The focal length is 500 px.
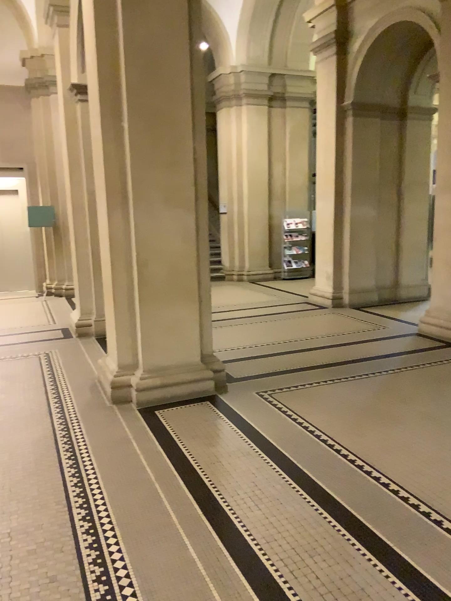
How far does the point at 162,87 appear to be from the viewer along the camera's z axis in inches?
158

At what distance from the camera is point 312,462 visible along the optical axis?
3191mm

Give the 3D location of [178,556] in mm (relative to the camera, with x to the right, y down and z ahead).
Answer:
(-218, 1247, 2369)

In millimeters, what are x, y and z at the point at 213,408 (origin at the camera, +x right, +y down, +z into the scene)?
(-89, 953, 4148)

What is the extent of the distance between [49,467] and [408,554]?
2.18m

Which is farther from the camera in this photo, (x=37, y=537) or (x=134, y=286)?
(x=134, y=286)

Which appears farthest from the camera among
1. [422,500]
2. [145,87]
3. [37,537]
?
[145,87]

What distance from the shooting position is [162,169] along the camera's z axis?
13.6 ft

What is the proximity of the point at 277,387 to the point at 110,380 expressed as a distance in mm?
1510

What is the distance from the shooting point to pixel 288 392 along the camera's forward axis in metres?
4.44

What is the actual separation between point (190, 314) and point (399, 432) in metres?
1.93

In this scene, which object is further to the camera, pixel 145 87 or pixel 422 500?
pixel 145 87

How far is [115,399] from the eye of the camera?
4391 millimetres

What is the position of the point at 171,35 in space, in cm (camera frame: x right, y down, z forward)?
(-42, -206, 397)

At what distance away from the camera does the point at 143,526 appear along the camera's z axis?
2594 millimetres

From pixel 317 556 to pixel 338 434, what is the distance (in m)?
1.30

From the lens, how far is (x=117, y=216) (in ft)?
13.6

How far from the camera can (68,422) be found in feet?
12.8

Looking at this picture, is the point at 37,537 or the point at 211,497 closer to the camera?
the point at 37,537

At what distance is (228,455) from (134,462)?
2.02ft

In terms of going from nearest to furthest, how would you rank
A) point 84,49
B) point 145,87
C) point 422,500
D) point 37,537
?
point 37,537
point 422,500
point 145,87
point 84,49

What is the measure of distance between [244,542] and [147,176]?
9.33ft

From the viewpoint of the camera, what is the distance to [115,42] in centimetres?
388
